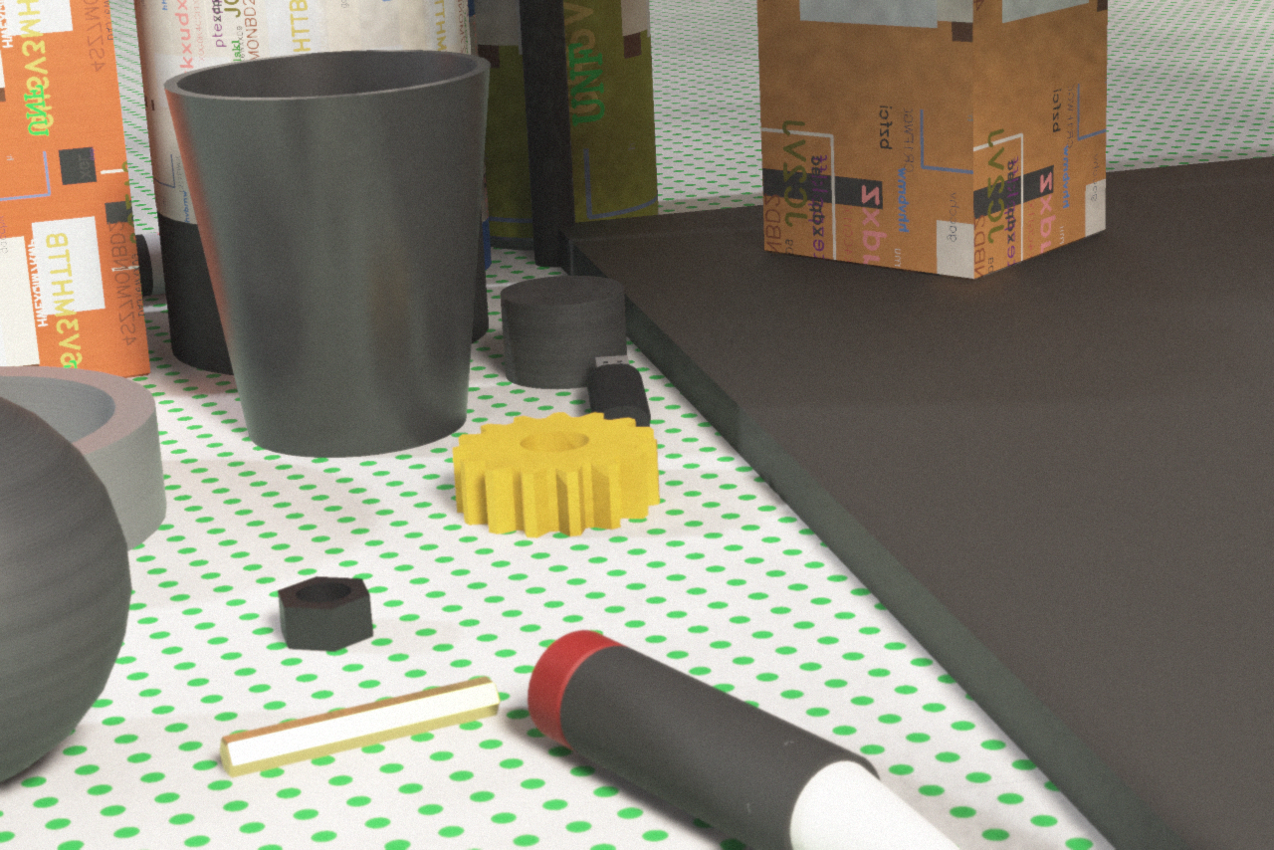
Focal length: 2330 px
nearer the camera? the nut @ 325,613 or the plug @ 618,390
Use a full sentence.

Between the plug @ 618,390 and the nut @ 325,613, the nearer to the camera turns out to be the nut.

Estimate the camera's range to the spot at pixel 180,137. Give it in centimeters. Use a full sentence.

The picture puts the spot at pixel 180,137 at a depth of 53.0 centimeters.

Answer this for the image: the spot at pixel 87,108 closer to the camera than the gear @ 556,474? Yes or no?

no

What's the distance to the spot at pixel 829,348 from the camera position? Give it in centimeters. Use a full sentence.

In this image, the depth of the spot at pixel 829,348 is roughly 56.7 centimeters.

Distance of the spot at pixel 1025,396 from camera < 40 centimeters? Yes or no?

no

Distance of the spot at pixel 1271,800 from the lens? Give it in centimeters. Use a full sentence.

The depth at the spot at pixel 1271,800 is 32.7 centimeters.

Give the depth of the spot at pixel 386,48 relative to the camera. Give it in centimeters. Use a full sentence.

The depth of the spot at pixel 386,48 is 59.2 centimeters.

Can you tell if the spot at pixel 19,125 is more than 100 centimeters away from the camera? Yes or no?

no

